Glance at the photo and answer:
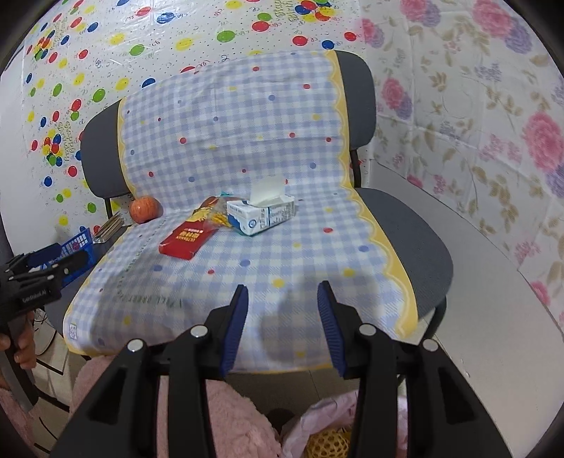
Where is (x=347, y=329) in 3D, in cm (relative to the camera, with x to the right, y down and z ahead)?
(2.6, 3.6, 7.8)

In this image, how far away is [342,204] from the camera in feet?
1.365

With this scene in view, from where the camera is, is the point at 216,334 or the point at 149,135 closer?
the point at 216,334

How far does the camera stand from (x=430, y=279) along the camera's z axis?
9.23 inches

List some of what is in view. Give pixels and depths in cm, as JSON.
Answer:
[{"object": "pink-lined bin", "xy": [328, 416], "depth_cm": 27.0}, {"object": "crumpled yellow snack wrapper", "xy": [212, 211], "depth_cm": 41.6}, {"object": "red apple", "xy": [145, 210], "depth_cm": 46.8}, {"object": "red flat packet", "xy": [187, 240], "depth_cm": 34.0}, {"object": "white-and-blue tissue pack", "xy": [261, 211], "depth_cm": 34.3}]

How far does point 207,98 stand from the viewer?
39.8 centimetres

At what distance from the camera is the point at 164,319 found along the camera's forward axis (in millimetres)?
234

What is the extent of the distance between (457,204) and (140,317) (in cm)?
69.6

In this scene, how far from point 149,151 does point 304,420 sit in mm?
651

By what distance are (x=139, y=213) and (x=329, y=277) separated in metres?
0.472

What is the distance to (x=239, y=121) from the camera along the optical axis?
16.85 inches

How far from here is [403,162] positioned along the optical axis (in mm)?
592

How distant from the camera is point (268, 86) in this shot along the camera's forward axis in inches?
15.77

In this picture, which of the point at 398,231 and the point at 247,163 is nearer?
the point at 398,231

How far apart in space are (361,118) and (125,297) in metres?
0.581

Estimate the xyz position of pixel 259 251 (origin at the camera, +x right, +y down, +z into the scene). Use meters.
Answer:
(-0.032, 0.019, 0.325)

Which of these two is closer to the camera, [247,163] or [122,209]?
[247,163]

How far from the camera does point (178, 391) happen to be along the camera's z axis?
0.045m
